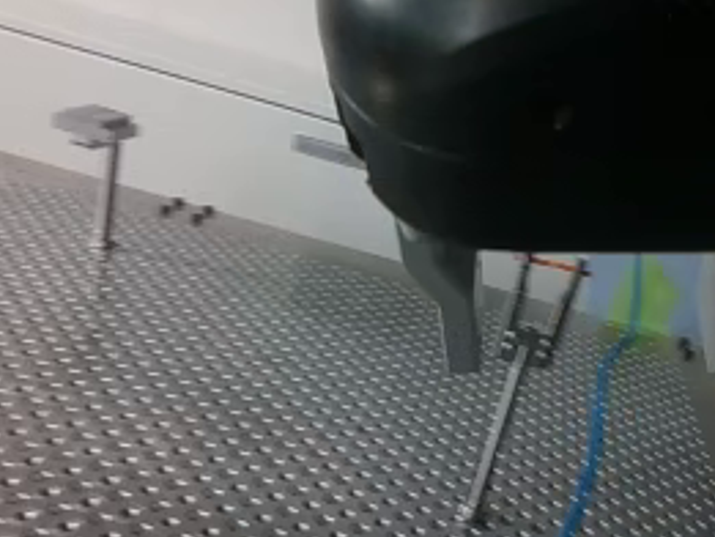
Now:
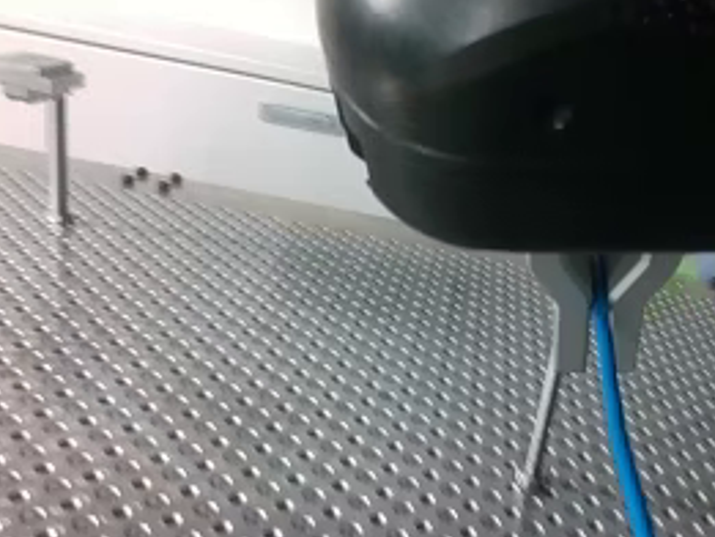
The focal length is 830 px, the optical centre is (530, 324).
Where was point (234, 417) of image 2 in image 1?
[229, 439]
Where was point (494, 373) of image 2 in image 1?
[460, 416]
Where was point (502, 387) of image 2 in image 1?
[465, 429]
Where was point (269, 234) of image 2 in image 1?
[285, 270]
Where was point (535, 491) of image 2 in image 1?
[474, 523]
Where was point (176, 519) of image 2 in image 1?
[172, 522]
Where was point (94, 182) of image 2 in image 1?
[136, 210]
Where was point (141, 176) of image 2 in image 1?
[177, 207]
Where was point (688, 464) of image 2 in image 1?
[614, 510]
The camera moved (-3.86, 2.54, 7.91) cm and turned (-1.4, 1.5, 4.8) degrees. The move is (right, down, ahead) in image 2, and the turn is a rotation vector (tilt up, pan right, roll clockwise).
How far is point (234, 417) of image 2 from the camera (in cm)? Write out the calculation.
Match in image 1: (229, 439)
Lens distortion: small
Without the rotation = (229, 439) rotated by (1.4, -1.5, -4.8) degrees = (215, 445)
Shift in y = 445 - 417 = 28 px
Pixels from centre = 445 - 324 = 121 px
Depth = (focal length · move down - pixels from centre · move ahead) / shift = (830 · 2.54 - 121 · 7.91) / 28 = (2108.2 - 957.11) / 28 = 1151.09 / 28 = 41.1 cm
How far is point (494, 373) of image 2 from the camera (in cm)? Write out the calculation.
Match in image 1: (460, 416)
Lens distortion: small
Without the rotation = (460, 416) rotated by (1.4, -1.5, -4.8) degrees = (445, 402)
Shift in x = 445 - 494 = -49 px
Pixels from centre = 445 - 530 = -85 px
Depth = (focal length · move right - pixels from centre · move ahead) / shift = (830 · (-3.86) - (-85) · 7.91) / (-49) = (-3203.8 - (-672.35)) / (-49) = -2531.45 / (-49) = 51.7 cm
